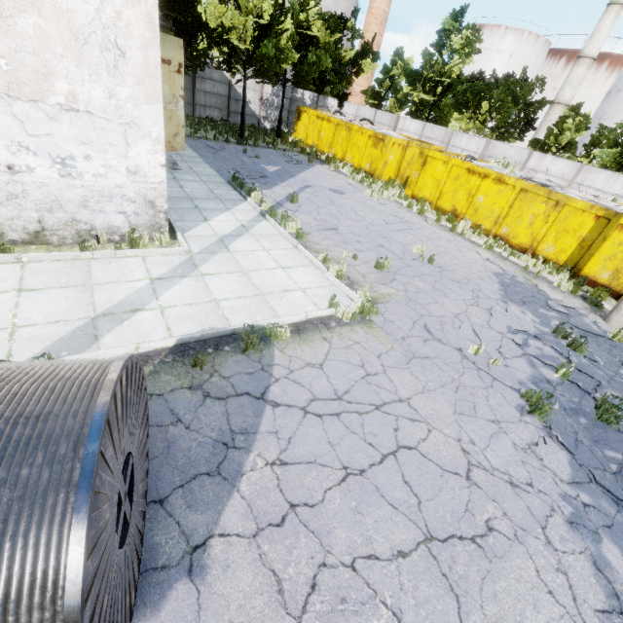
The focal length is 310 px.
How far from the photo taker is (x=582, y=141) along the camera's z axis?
40.4 meters

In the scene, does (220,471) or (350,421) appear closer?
(220,471)

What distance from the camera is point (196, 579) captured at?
2.80 metres

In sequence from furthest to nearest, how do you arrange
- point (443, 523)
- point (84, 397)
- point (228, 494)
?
point (443, 523)
point (228, 494)
point (84, 397)

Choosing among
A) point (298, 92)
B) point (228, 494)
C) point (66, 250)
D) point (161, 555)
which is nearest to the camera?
point (161, 555)

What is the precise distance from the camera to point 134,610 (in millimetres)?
2562

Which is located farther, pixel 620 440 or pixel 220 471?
pixel 620 440

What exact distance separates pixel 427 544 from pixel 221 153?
737 inches

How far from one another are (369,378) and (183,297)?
151 inches

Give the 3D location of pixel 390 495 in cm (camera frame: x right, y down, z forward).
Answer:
(96, 224, 379)

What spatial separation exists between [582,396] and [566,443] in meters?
1.82

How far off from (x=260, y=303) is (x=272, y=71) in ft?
66.2

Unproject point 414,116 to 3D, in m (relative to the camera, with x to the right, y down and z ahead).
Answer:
(8.95, -17.02, 27.16)

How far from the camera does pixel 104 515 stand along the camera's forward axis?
170cm

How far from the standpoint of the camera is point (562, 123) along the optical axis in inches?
1015

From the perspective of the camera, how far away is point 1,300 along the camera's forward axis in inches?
197

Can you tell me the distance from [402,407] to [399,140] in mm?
18548

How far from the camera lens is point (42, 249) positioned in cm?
633

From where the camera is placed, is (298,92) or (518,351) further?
(298,92)

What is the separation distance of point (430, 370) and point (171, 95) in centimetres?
1389

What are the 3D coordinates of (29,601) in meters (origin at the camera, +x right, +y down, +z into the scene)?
(-1.17, 1.20, 1.29)

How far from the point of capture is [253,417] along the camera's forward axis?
14.0 feet

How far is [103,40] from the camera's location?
523 cm
